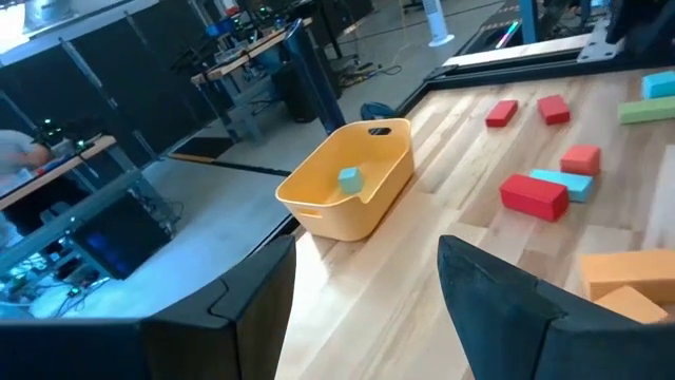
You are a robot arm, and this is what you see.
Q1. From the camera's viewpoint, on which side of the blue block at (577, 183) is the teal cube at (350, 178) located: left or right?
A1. left

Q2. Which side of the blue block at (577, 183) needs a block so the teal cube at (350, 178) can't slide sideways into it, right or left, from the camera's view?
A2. left

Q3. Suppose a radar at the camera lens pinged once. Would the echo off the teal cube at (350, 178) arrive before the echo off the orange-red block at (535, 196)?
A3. no

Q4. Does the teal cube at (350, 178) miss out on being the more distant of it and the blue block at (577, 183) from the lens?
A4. no

